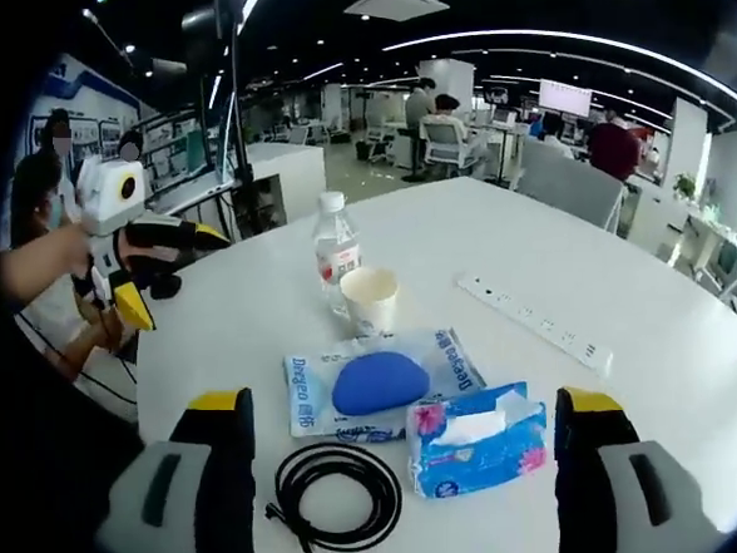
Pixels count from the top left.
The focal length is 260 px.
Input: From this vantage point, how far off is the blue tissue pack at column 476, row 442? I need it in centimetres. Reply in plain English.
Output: 18.7 cm from the camera.
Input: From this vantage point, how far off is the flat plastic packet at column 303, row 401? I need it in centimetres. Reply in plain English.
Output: 26.9 cm from the camera.
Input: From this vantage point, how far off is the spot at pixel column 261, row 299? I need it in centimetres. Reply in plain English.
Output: 45.2 cm from the camera.
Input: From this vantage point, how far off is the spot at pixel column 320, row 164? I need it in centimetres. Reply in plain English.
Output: 215.2 cm from the camera.
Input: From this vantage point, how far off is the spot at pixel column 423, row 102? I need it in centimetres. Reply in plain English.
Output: 280.4 cm from the camera.
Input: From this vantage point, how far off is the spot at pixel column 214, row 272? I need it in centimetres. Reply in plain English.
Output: 54.0 cm from the camera.
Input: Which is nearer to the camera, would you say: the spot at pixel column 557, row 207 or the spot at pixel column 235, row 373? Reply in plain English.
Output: Pretty sure it's the spot at pixel column 235, row 373.
